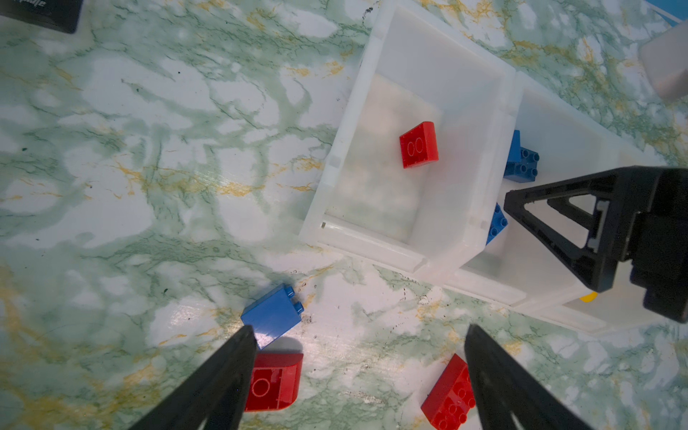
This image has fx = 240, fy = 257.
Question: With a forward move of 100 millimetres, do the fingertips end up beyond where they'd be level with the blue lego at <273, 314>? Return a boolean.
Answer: true

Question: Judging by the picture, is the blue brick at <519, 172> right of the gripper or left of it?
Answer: right

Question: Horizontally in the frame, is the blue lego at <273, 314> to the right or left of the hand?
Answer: left

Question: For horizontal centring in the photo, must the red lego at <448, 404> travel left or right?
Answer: left

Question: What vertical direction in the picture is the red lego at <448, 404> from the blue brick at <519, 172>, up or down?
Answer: down

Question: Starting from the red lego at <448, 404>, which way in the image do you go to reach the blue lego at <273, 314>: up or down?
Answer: up

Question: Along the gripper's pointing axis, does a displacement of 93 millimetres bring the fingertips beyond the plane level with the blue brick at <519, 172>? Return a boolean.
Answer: false

